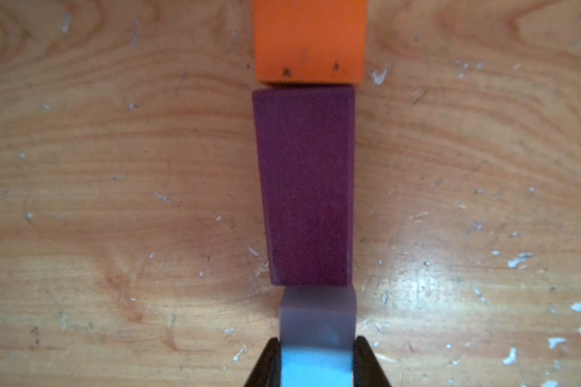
> Given the wrist camera frame, should the end effector be moved up or down to point directly at the orange block near (309,34)?
a) down
b) up
b
